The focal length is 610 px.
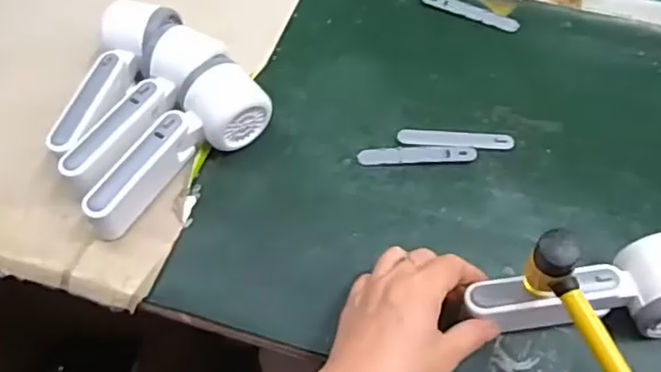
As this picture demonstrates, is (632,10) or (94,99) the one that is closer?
(94,99)

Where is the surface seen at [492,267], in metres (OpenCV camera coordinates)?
(0.119, 0.060, 0.448)

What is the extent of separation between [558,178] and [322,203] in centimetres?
19.3

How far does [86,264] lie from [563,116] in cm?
40.5

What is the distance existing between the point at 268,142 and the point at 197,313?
0.155 m

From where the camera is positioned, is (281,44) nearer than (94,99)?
No

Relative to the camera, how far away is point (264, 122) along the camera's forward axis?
49.7cm

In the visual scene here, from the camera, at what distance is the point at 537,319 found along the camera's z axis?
418 mm

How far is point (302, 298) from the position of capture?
0.440 m

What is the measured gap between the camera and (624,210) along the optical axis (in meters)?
0.479

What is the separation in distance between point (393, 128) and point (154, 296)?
0.240 metres

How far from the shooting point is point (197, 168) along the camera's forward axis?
49.2cm

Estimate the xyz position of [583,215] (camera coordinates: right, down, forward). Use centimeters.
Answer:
(19.7, 2.3, 47.7)

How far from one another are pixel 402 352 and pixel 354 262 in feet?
0.407

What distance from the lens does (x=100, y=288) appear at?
17.17 inches

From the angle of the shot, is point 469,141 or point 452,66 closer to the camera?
point 469,141

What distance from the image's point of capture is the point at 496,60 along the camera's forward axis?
56.4cm

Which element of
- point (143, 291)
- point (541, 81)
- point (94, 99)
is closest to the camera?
point (143, 291)

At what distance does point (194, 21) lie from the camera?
1.909ft

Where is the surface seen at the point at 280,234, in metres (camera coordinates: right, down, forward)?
(-0.038, 0.037, 0.469)

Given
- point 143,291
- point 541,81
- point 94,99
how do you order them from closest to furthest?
point 143,291 → point 94,99 → point 541,81

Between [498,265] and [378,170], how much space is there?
0.394 ft

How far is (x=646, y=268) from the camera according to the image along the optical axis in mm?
399
